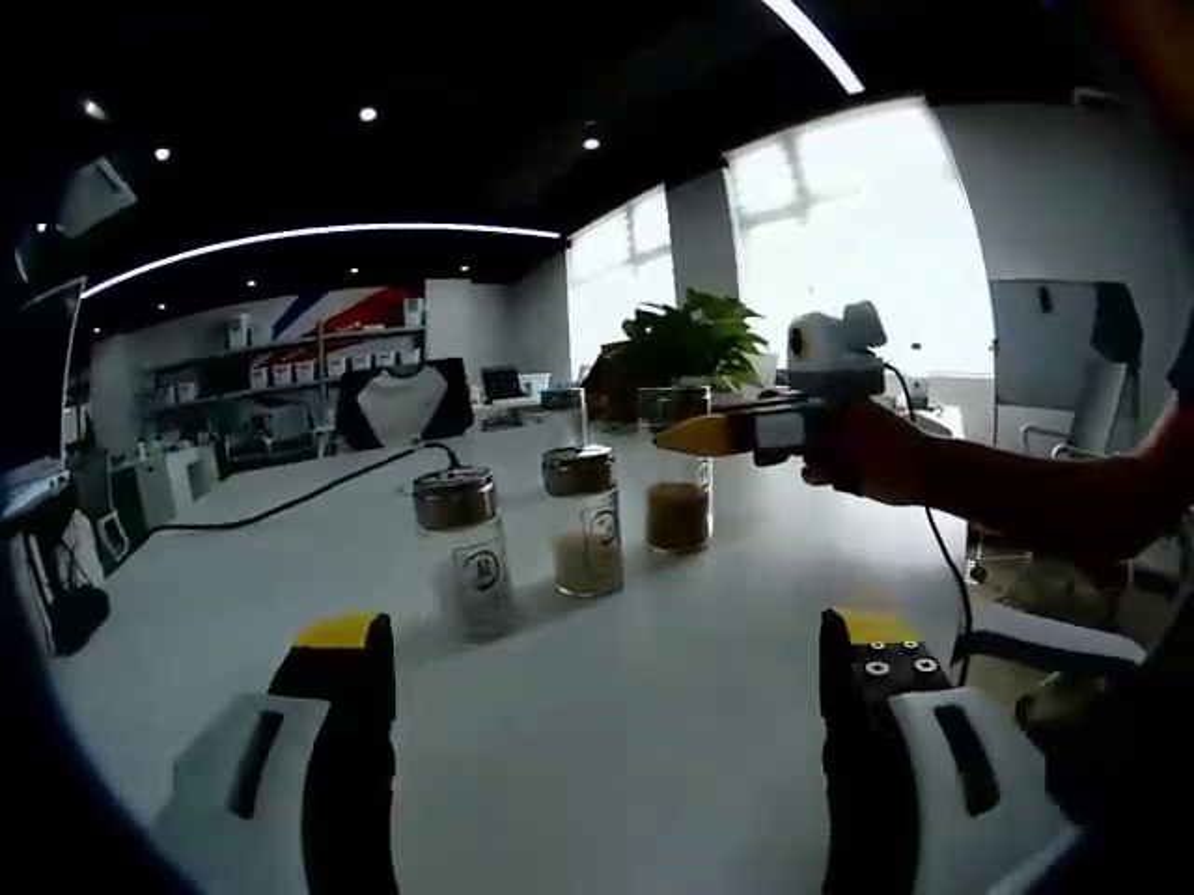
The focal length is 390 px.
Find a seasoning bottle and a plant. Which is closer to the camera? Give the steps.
Seasoning bottle: at (579, 474), depth ≈ 21.7 cm
Plant: at (702, 340), depth ≈ 91.6 cm
Compare the depths: 21.7 < 91.6
Closer to the camera: seasoning bottle
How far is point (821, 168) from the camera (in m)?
1.780
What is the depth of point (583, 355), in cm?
421.1
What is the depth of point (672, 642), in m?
0.178
